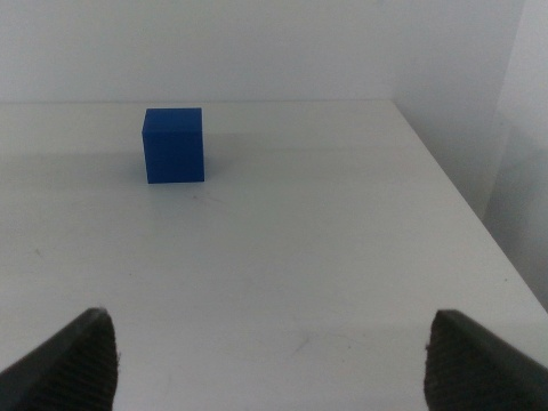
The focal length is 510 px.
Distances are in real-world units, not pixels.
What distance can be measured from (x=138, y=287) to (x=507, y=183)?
0.530 metres

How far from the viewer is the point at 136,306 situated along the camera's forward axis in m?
0.331

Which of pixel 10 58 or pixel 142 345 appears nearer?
pixel 142 345

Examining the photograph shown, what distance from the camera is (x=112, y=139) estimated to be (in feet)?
1.775

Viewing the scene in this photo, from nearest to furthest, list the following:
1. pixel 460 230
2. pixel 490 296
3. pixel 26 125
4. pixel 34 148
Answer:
pixel 490 296
pixel 460 230
pixel 34 148
pixel 26 125

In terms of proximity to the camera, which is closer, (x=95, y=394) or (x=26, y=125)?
(x=95, y=394)

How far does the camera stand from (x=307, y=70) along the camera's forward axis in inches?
25.26

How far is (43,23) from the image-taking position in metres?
0.576

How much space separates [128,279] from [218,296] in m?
0.066

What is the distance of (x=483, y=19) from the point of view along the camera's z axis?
635 mm

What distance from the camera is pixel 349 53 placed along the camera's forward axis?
0.636m

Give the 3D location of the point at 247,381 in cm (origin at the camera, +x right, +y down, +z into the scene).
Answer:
(-1.5, 9.8, 28.6)

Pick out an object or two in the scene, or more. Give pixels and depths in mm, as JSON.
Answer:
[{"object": "blue cube", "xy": [171, 145], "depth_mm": 444}]

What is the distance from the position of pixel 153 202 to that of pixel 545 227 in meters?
0.455

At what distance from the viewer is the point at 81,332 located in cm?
9.8

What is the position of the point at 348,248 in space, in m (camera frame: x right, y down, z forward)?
(0.056, 0.032, 0.396)

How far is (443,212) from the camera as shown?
0.443 meters

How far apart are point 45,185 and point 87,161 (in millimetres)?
56
